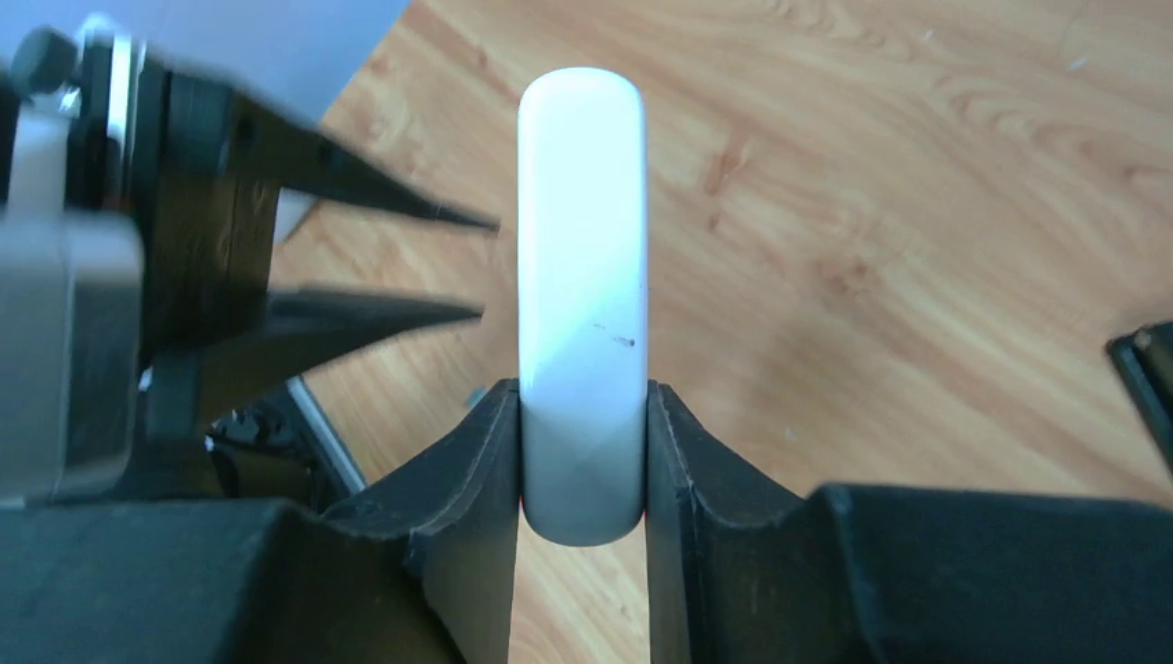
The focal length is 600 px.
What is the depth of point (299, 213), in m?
0.467
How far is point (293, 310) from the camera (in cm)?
17.8
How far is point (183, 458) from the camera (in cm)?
26.8
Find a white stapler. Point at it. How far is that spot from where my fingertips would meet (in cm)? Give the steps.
Where the fingertips would meet: pixel (556, 400), depth ≈ 14.9 cm
White stapler: pixel (581, 277), depth ≈ 12.6 cm
Ahead = object depth − fingertip depth = 12.6 − 14.9 = -2.3 cm
Right of the fingertips ≈ 0.6 cm
Down from the fingertips ≈ -2.9 cm
Straight-line distance = √(ahead² + right² + down²) = √((-2.3)² + 0.6² + (-2.9)²) = 3.7 cm
